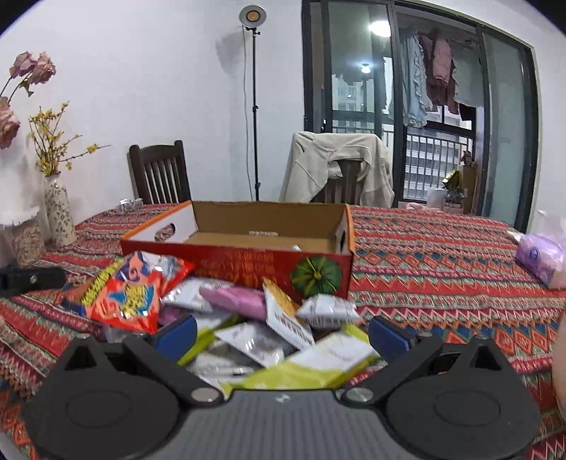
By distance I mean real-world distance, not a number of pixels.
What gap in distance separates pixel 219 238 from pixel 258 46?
1806 mm

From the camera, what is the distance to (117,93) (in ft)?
2.395

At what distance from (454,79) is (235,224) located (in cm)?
307.4

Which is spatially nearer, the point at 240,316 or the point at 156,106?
the point at 240,316

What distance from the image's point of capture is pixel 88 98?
599 millimetres

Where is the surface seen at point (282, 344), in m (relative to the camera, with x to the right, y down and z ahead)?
(-0.001, 0.079, 0.226)

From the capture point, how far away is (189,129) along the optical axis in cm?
133.5

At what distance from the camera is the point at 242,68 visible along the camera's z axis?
163.8 centimetres

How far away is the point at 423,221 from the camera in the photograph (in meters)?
0.632

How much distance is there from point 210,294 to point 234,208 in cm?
31.2

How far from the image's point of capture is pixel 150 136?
3.309 feet

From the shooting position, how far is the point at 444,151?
3205mm

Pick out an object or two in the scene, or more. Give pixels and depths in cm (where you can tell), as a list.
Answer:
- purple tissue pack [541, 254]
- orange-red bag [131, 293]: 22.9 cm
- beige jacket [336, 166]: 122.6 cm
- pink packet [236, 297]: 24.6 cm
- yellow-green pack [318, 367]: 19.2 cm

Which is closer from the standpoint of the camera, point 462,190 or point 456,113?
point 456,113

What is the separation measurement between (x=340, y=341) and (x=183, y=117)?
57.55 inches

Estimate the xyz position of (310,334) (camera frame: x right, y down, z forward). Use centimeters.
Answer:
(2.5, 7.6, 24.6)

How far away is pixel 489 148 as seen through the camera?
168.0 cm

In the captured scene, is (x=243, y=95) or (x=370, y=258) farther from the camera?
(x=243, y=95)
